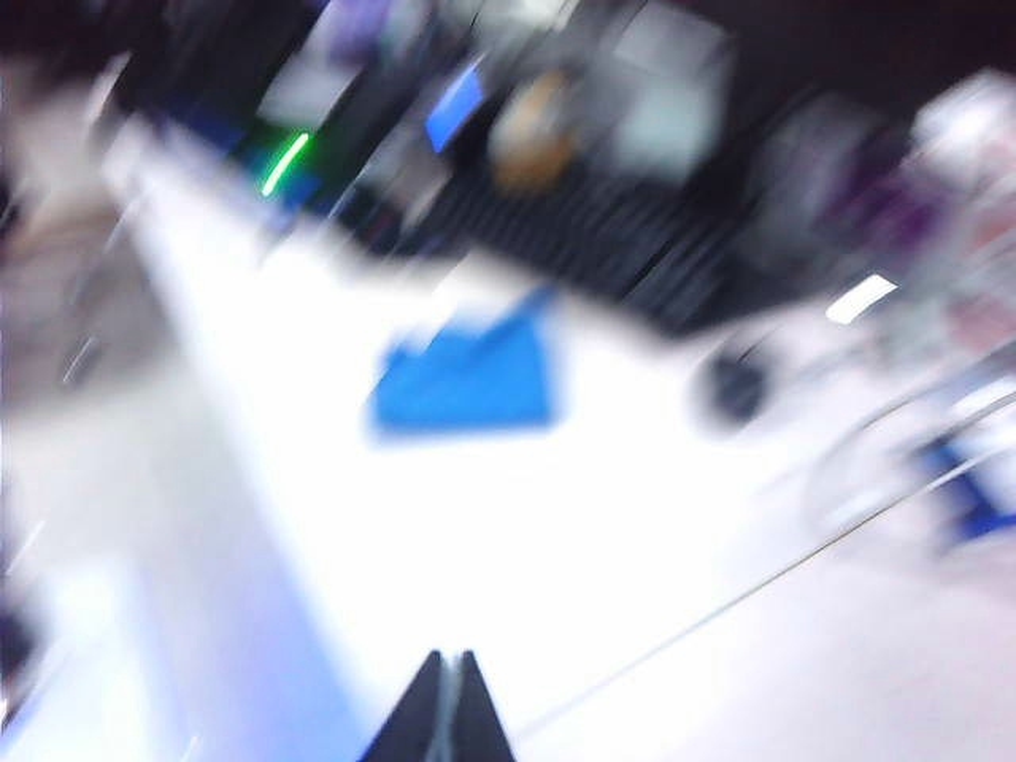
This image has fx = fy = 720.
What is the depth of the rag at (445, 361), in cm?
66.8
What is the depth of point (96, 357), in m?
1.819
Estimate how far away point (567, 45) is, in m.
0.972
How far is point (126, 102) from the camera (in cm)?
32.0
